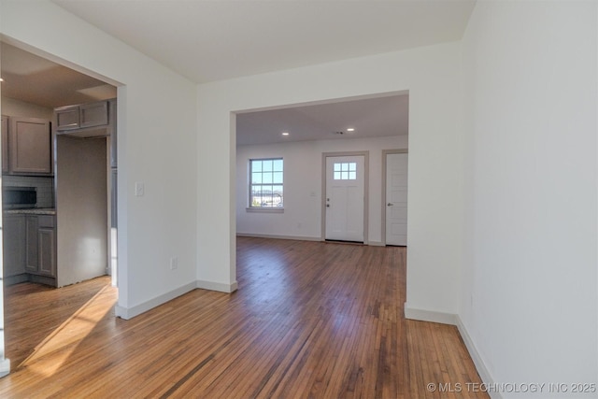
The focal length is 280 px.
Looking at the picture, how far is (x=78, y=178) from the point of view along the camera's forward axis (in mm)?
3467

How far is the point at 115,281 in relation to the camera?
3.31 metres

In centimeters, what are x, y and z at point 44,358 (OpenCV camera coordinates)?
(-173, 108, 188)

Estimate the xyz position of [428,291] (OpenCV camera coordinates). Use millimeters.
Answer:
(1155, 817, 2459)

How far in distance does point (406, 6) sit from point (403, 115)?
8.70ft

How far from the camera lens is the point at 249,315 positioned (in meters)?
2.59

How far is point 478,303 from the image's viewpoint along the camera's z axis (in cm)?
180

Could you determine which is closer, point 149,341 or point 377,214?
point 149,341

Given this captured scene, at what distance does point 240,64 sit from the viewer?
9.20 feet

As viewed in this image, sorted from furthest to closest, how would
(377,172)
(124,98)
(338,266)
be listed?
(377,172) → (338,266) → (124,98)

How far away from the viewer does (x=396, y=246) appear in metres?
6.07

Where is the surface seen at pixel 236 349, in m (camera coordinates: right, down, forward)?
(-0.45, 1.09, 2.02)

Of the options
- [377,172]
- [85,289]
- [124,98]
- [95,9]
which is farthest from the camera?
[377,172]

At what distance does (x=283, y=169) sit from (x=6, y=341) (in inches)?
217

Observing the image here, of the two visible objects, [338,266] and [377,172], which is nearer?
[338,266]

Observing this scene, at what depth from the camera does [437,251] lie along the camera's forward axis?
2416 mm

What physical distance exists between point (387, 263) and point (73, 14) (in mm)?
4692

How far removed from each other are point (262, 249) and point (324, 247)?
4.38ft

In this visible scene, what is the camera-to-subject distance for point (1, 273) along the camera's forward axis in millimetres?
1676

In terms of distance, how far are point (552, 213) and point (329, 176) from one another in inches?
221

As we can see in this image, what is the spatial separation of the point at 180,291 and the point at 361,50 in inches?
122

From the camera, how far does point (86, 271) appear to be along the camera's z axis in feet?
11.6
